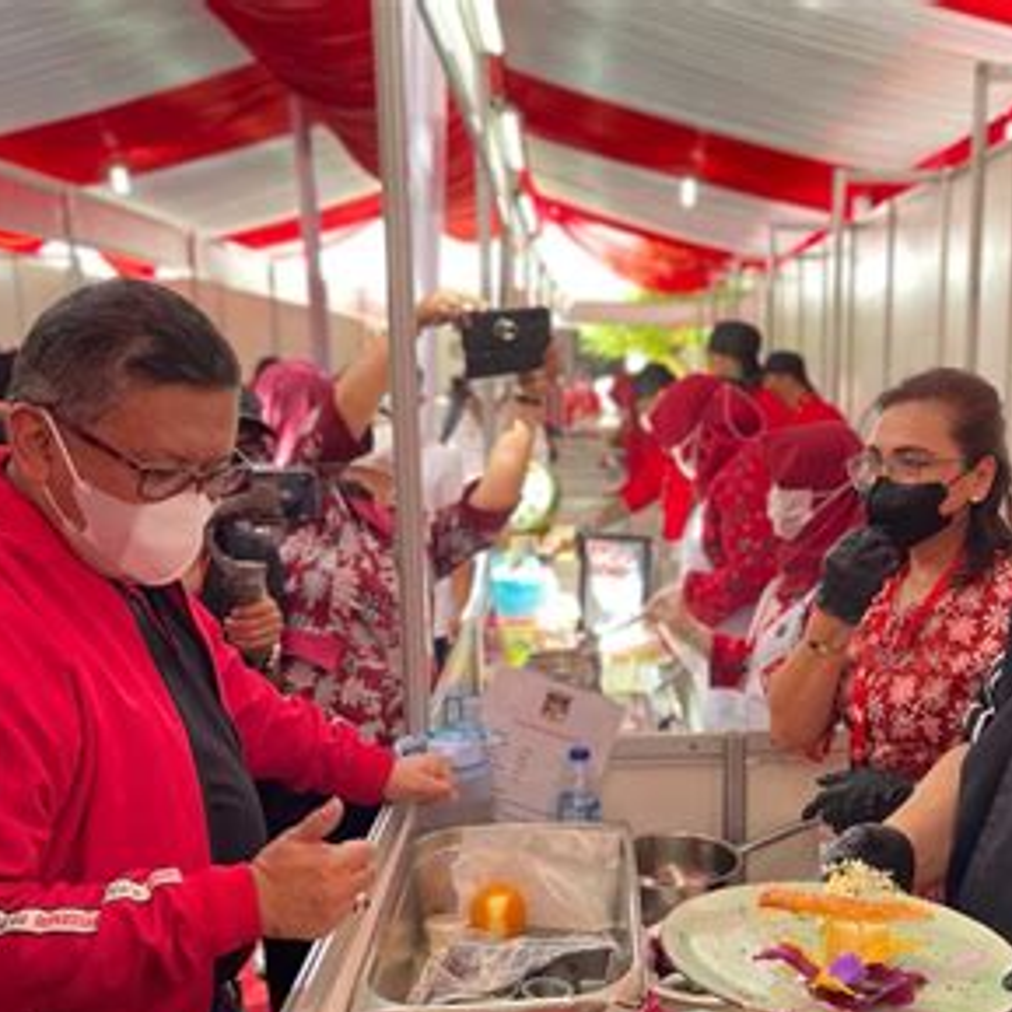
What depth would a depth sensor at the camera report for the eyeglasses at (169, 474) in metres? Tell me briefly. About 1.30 m from the camera.
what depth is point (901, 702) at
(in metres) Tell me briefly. About 1.71 m.
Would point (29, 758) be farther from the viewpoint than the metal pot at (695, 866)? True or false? false
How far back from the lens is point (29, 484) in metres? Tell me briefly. 1.26 m.
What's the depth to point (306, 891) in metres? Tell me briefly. 1.21 m, roughly.
